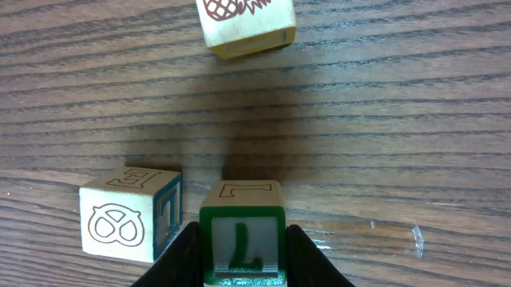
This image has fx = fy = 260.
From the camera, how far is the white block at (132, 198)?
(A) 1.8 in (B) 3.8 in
(B) 3.8 in
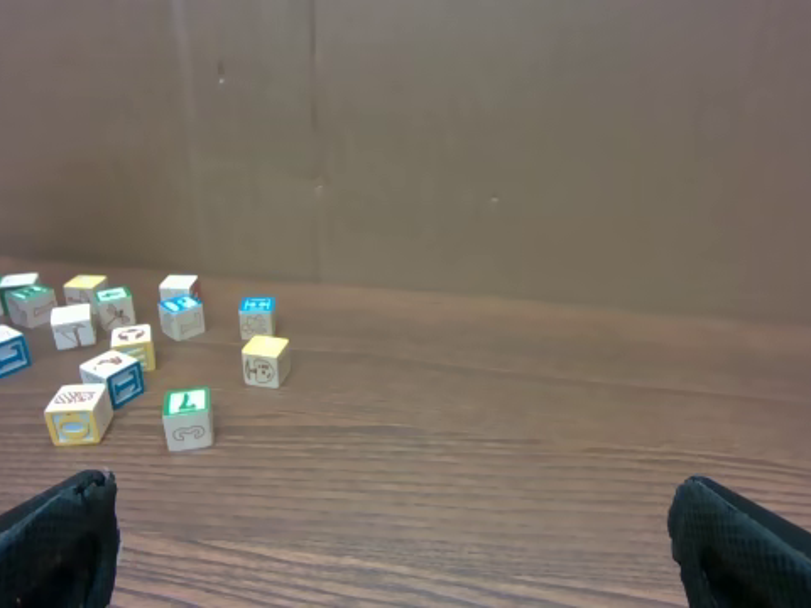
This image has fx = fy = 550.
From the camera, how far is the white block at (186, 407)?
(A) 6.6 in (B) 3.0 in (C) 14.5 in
(C) 14.5 in
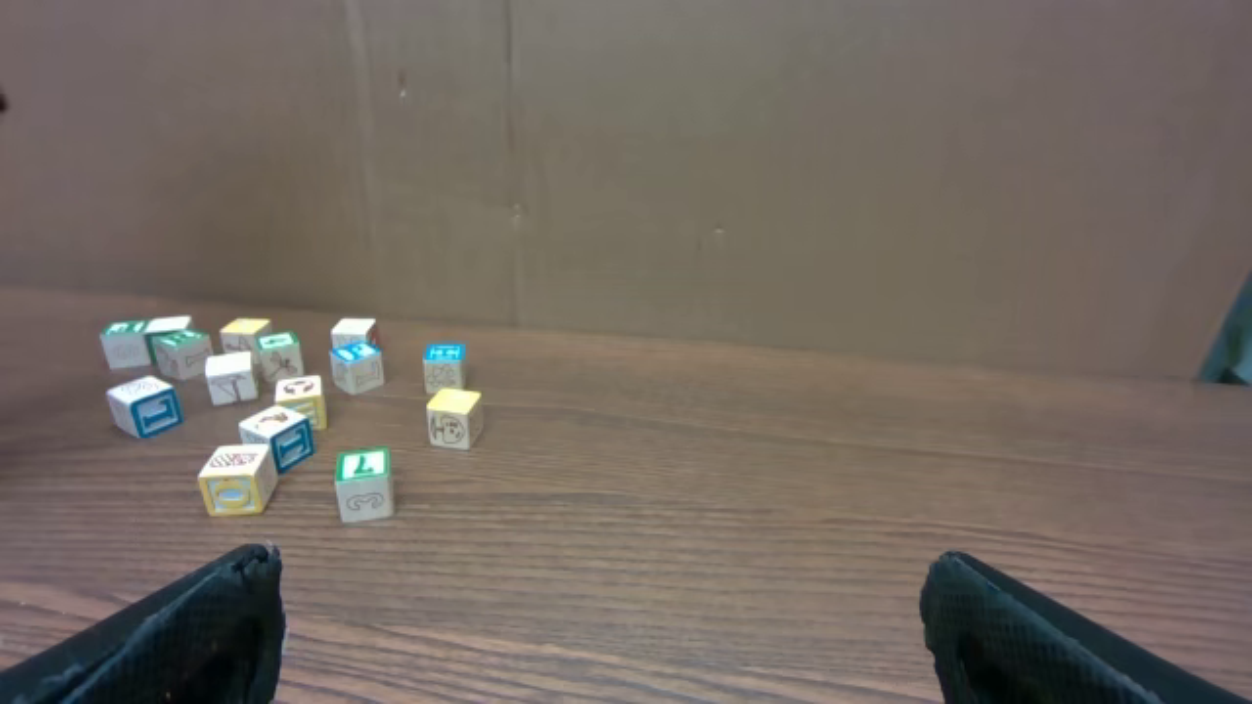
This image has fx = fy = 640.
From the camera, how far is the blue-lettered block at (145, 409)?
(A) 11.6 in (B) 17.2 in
(B) 17.2 in
